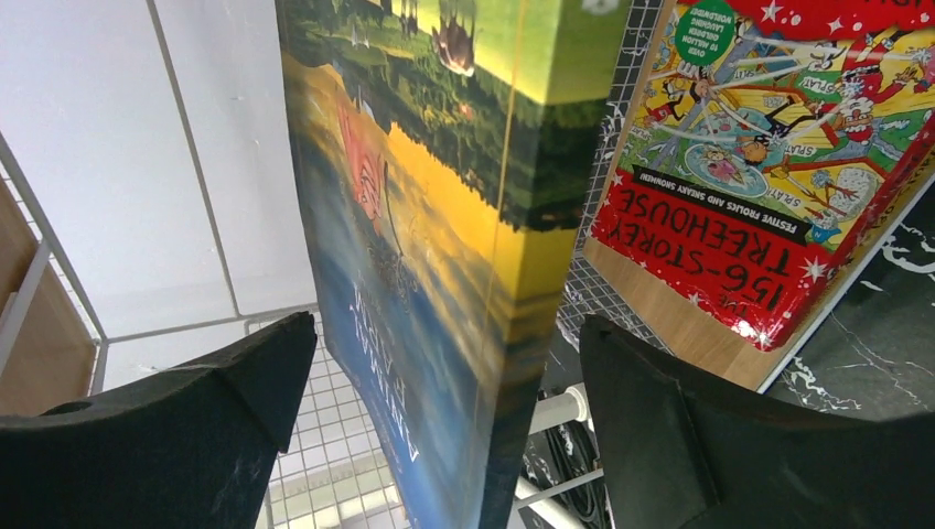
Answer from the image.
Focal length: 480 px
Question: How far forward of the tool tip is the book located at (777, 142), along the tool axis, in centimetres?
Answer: ~10.9 centimetres

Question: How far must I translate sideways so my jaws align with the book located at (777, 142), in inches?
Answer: 6.3 inches to the right

